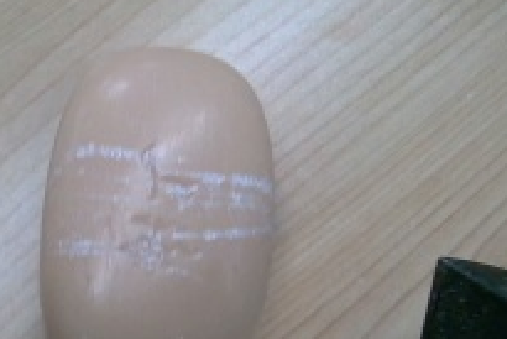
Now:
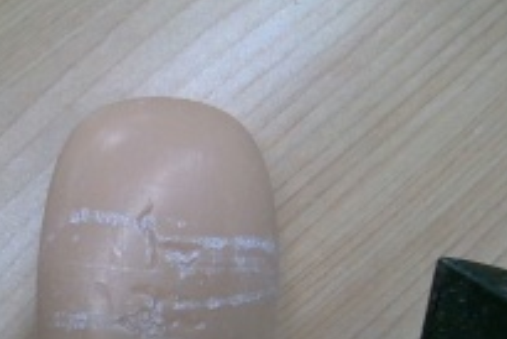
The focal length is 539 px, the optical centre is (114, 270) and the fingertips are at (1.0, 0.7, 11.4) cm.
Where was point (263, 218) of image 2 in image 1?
[260, 159]
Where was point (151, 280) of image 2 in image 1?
[152, 211]
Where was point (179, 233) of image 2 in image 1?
[179, 168]
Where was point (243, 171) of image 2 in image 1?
[243, 115]
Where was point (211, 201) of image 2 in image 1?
[211, 140]
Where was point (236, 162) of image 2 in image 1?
[236, 106]
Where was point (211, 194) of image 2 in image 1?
[211, 133]
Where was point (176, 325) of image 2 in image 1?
[174, 254]
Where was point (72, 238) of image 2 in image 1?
[78, 172]
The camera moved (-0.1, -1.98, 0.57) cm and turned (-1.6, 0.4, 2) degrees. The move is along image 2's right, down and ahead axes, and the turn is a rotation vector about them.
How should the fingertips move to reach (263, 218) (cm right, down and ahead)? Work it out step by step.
In image 1: (260, 159)
Lens distortion: small
With the camera's turn undone = (260, 159) rotated by (1.6, -0.4, -2) degrees = (253, 138)
Disparity in y = 138 - 218 = -80 px
Pixels from centre = 138 - 270 = -132 px
Depth = (focal length * move down - pixels from centre * move ahead) / disparity = (539 * (-1.98) - (-132) * 0.57) / (-80) = (-1067.22 - (-75.24)) / (-80) = -991.98 / (-80) = 12.4 cm
Right of the camera = (x - centre x) * depth / focal length = (263 - 114) * 12.4 / 539 = 3.4 cm
Down from the camera = (y - centre y) * depth / focal length = (218 - 270) * 12.4 / 539 = -1.2 cm
Offset = (right, down, depth) - fingertips = (3.4, -1.2, 12.4) - (1.0, 0.7, 11.4) = (2.4, -1.9, 1.0) cm
Is that point where the fingertips would close? no
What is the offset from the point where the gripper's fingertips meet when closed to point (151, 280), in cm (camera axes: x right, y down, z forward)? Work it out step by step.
In image 1: (152, 211)
Lens distortion: small
With the camera's turn undone = (152, 211) rotated by (1.6, -0.4, -2) degrees = (146, 195)
Disparity in y = 195 - 280 = -85 px
Pixels from centre = 195 - 270 = -75 px
Depth = (focal length * move down - pixels from centre * move ahead) / disparity = (539 * (-1.98) - (-75) * 0.57) / (-85) = (-1067.22 - (-42.75)) / (-85) = -1024.47 / (-85) = 12.1 cm
Right of the camera = (x - centre x) * depth / focal length = (151 - 114) * 12.1 / 539 = 0.8 cm
Down from the camera = (y - centre y) * depth / focal length = (280 - 270) * 12.1 / 539 = 0.2 cm
Offset = (right, down, depth) - fingertips = (0.8, 0.2, 12.1) - (1.0, 0.7, 11.4) = (-0.2, -0.5, 0.7) cm
Is that point where the fingertips would close? maybe
